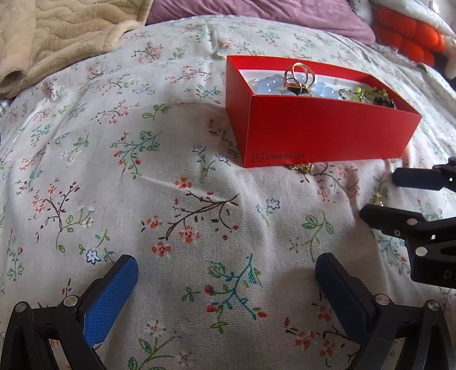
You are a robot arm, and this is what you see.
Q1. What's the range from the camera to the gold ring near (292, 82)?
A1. 162 mm

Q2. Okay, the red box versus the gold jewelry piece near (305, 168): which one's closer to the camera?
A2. The red box

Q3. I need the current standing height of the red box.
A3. 46 mm

